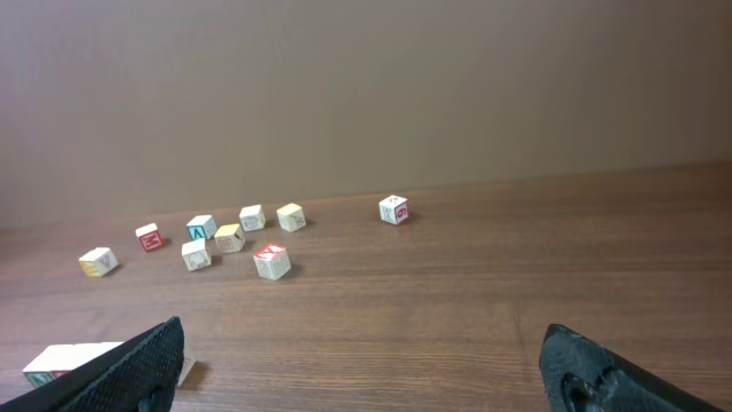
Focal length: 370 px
Q1. whats the distance gripper tips -> the plain-faced cube located at (392, 206)
I need it in centimetres.
A1. 42.9 centimeters

